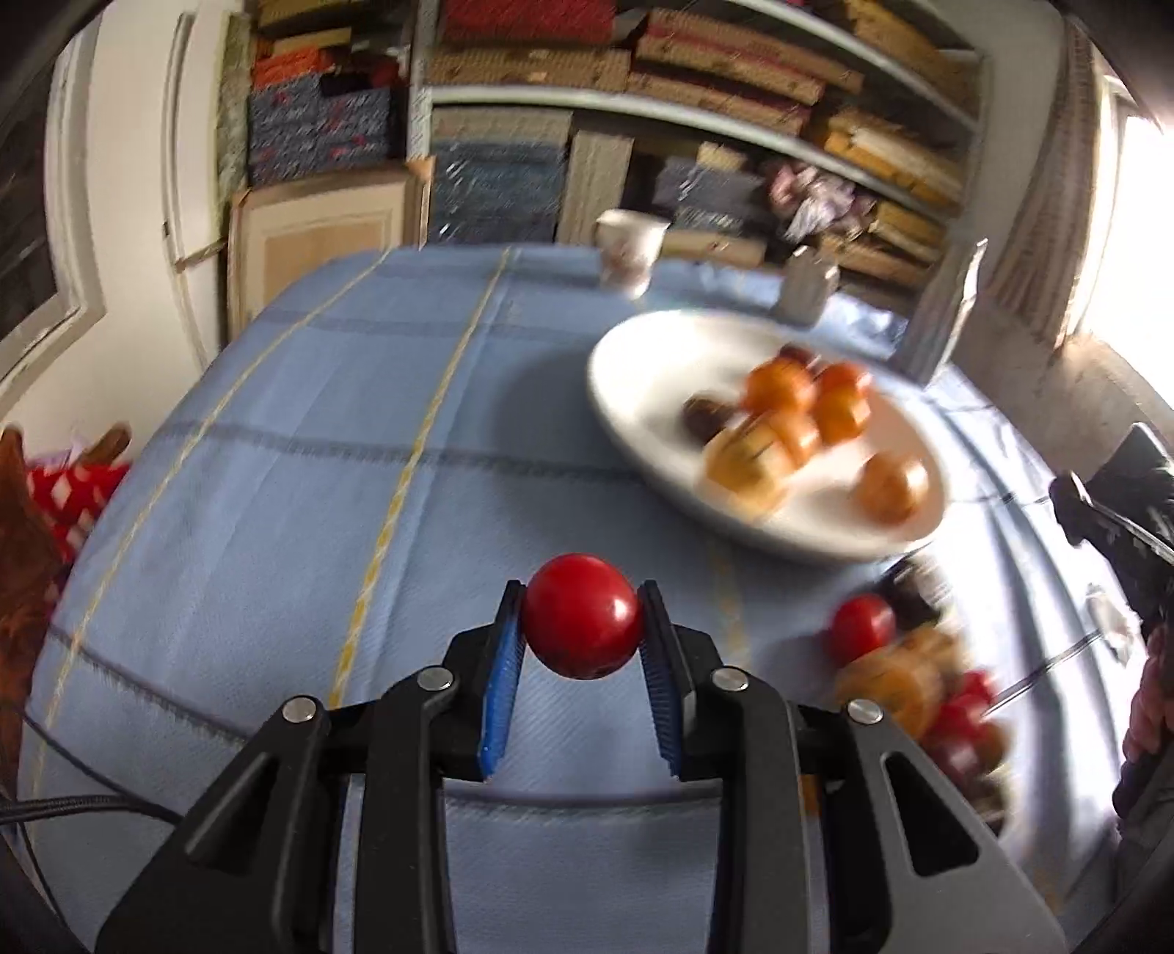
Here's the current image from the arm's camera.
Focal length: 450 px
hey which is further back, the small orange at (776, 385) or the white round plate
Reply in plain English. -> The white round plate, by depth.
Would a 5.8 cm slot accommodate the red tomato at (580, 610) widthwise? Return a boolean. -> true
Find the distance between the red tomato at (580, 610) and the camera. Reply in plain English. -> Estimated at 10.3 cm.
